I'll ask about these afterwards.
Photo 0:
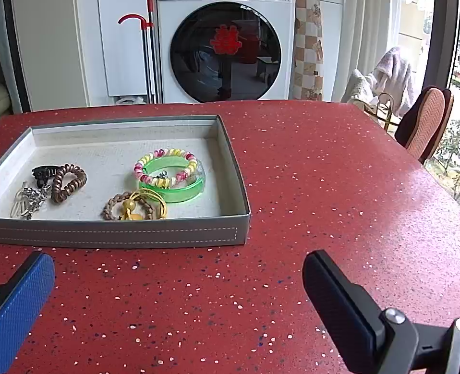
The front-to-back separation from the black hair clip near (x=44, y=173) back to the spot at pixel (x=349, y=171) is three inches.
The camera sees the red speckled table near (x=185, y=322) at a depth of eight inches.
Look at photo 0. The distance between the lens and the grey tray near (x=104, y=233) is nine inches.
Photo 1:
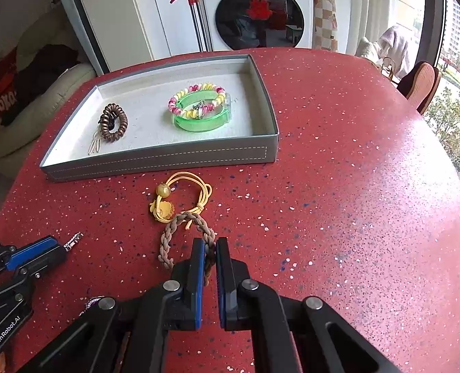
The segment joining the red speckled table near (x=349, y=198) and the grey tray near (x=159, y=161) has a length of seven inches.
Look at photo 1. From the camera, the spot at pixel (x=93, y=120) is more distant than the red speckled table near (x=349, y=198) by four inches.
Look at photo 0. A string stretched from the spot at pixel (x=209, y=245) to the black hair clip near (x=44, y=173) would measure eight inches.
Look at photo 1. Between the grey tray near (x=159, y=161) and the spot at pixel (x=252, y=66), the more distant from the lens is the spot at pixel (x=252, y=66).
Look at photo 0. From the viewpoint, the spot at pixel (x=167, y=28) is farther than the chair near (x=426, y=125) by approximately fifteen inches.
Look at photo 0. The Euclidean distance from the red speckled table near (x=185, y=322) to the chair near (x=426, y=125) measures thirty-three inches.
